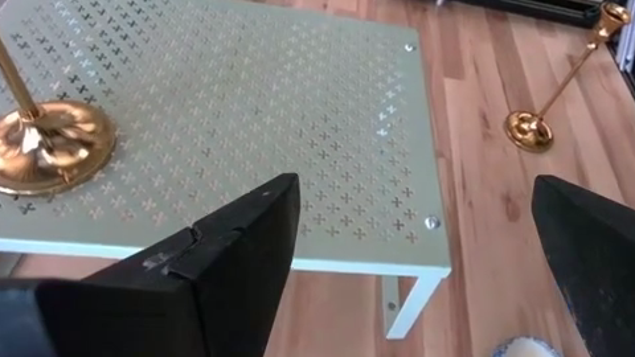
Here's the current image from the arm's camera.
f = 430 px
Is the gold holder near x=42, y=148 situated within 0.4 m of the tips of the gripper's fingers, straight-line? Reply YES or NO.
YES.
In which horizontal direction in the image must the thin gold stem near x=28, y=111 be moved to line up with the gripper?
Right.
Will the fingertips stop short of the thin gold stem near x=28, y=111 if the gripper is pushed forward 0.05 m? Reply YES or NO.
YES.
